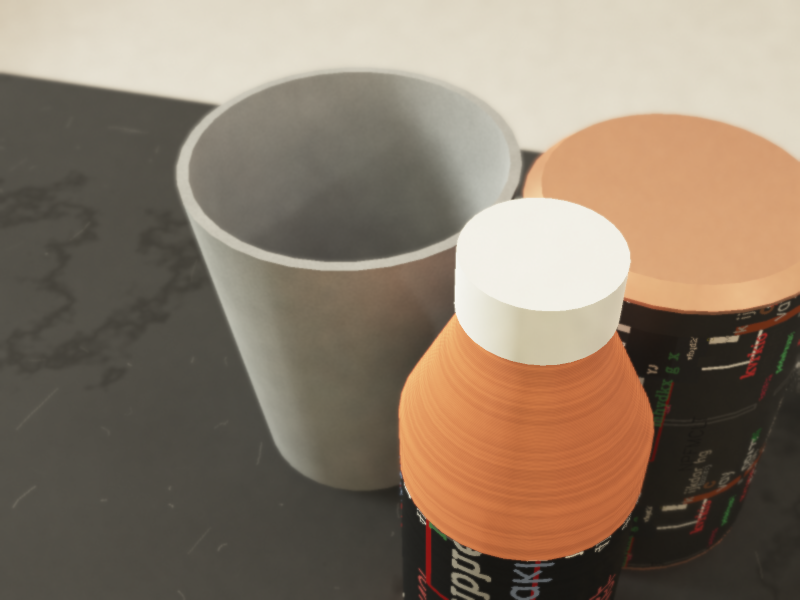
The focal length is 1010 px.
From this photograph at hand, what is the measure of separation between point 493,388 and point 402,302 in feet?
0.218

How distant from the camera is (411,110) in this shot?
296 mm

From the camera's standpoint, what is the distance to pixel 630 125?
0.259m

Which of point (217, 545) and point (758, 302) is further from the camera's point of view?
point (217, 545)

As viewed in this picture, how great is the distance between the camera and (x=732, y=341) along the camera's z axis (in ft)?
0.729

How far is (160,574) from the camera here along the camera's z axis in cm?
29.1

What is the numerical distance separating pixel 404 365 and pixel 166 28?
1.886m

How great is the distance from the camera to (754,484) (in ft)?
1.020

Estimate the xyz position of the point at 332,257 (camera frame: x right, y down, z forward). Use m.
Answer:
(-0.022, -0.014, 0.329)

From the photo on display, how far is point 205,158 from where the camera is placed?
0.899 ft

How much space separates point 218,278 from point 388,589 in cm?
10.2

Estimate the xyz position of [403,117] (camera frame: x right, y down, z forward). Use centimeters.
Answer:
(0.1, -5.4, 29.9)

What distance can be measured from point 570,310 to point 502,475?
1.47 inches

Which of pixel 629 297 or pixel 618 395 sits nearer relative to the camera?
pixel 618 395

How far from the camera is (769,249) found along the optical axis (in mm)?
223

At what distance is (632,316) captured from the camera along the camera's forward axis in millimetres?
221

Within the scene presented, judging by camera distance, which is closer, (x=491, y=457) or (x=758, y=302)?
(x=491, y=457)

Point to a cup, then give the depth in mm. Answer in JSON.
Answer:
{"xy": [341, 202], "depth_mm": 318}
